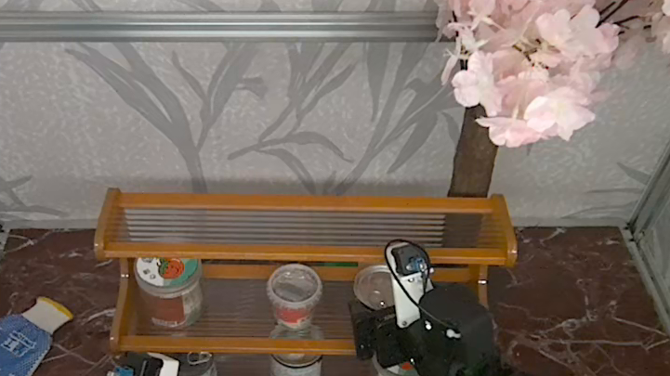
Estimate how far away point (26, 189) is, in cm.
121.4
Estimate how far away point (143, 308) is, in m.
0.88
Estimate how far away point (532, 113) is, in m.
0.45
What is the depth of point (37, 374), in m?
1.04
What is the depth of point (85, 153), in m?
1.16
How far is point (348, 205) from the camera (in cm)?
85.1
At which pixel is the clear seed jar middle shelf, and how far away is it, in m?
(294, 289), 0.868 m
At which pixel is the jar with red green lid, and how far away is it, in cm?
(171, 287), 84.3 cm
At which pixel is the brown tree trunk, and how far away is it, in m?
(474, 163), 0.903 m
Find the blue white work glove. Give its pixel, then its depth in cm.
(0, 356), 105.5 cm
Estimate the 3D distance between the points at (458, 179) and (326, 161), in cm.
30.1
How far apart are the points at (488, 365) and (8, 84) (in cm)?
82.4
